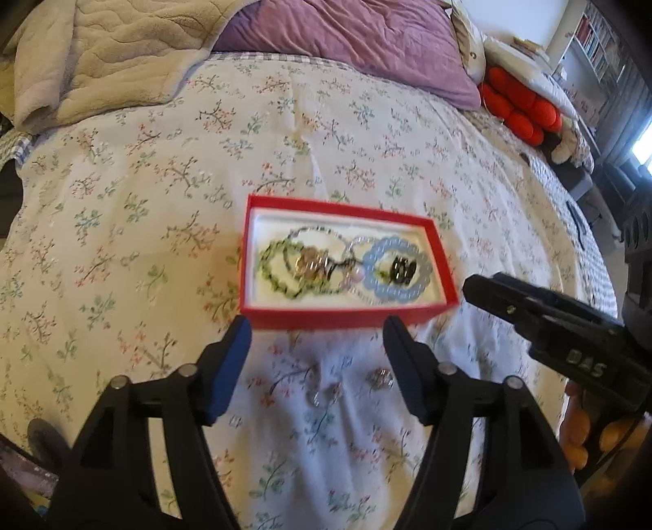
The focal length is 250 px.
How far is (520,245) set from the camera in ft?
1.151

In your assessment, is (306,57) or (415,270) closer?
(415,270)

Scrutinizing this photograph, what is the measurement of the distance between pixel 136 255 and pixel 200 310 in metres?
0.088

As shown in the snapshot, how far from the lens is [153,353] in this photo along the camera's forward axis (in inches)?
6.30

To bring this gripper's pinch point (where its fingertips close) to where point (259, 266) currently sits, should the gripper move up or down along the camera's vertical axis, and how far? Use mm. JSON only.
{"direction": "up", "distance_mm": 28}

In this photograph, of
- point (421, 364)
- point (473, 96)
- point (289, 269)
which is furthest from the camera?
point (473, 96)

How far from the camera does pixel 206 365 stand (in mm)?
75

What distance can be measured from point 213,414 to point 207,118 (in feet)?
1.165

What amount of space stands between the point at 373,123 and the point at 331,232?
0.259 meters

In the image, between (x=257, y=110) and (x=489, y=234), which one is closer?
(x=257, y=110)

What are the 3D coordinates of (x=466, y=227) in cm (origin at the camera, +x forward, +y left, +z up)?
(32.6, -22.5, 4.5)

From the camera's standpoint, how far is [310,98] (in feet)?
1.082

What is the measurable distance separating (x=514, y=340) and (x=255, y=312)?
0.326 metres

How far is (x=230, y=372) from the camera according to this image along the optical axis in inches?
3.20

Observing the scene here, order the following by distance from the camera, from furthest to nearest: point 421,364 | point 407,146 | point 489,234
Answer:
point 407,146, point 489,234, point 421,364

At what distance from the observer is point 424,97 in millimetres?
473

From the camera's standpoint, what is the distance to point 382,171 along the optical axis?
328 millimetres

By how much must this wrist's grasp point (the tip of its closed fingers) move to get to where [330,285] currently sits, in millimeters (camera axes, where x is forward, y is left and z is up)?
(56, -11, 14)

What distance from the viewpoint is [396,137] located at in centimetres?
37.3

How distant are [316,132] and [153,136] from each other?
237mm

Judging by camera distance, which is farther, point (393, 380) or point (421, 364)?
point (393, 380)

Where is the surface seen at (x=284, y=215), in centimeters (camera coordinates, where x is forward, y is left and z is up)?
(20.3, 2.5, 3.4)

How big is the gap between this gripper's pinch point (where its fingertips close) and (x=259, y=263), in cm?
6.9

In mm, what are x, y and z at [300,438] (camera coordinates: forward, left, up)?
(156, 11, -139)

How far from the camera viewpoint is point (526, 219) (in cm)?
39.9

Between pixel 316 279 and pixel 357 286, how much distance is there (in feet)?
0.110

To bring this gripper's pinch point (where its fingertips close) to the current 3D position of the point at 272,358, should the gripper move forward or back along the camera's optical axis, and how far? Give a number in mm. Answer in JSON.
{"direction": "forward", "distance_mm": 55}
